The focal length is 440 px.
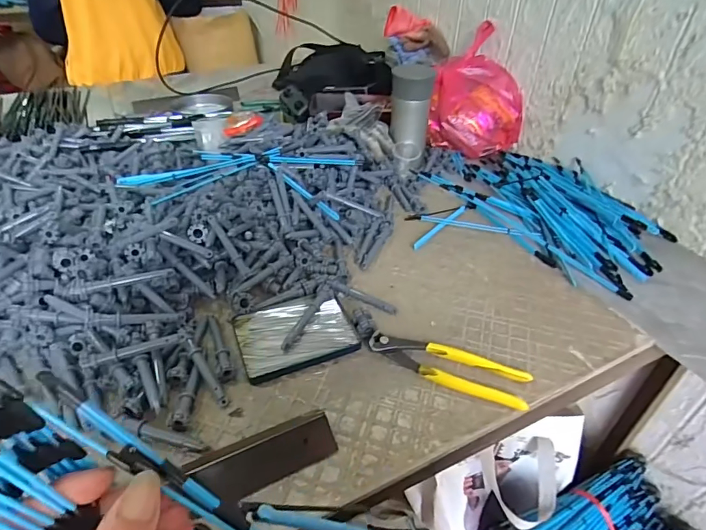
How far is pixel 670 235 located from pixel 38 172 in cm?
95.6

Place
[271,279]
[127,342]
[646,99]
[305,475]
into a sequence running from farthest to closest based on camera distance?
[646,99]
[271,279]
[127,342]
[305,475]

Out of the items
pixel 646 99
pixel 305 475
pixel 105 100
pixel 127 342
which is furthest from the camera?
pixel 105 100

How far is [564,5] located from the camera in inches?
27.18

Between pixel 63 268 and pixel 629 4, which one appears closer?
pixel 63 268

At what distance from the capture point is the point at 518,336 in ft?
1.67

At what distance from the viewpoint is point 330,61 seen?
1.04 meters

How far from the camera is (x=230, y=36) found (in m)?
1.96

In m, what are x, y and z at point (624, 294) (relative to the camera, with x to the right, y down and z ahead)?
(0.340, 0.037, 0.555)

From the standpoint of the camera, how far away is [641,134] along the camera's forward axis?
2.119 feet

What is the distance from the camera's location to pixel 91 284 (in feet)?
1.55

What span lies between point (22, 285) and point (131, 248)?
12.2 cm

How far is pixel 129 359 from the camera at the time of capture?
1.446 feet

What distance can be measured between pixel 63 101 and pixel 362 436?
1.06 metres

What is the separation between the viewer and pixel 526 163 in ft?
2.47

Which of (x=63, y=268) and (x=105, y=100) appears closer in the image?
(x=63, y=268)

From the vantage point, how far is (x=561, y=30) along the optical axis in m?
0.71

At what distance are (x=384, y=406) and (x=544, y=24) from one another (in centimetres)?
67.7

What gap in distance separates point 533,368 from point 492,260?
0.596 feet

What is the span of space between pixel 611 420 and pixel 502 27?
75.3 centimetres

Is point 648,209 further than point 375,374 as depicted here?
Yes

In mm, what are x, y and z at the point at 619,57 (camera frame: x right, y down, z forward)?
(382, -297, 634)

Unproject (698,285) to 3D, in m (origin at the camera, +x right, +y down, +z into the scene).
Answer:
(0.453, 0.027, 0.581)
